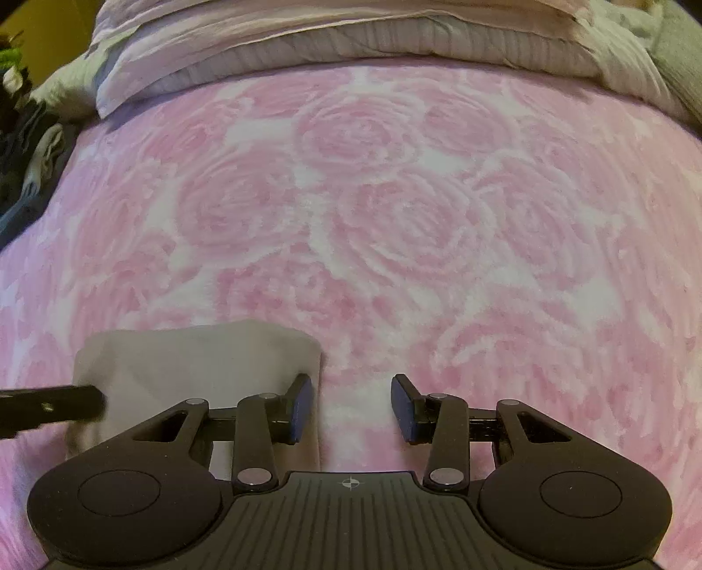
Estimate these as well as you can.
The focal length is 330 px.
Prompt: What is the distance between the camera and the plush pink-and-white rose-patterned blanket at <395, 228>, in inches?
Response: 8.7 inches.

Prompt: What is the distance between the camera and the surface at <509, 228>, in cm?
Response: 21.6 centimetres.

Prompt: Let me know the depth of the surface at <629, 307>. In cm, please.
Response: 17.7 centimetres.

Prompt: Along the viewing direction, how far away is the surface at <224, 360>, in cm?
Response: 15.8 centimetres.

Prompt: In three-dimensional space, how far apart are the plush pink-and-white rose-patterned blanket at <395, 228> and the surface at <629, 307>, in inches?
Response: 7.4 inches.

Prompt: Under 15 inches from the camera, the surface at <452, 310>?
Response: Yes.

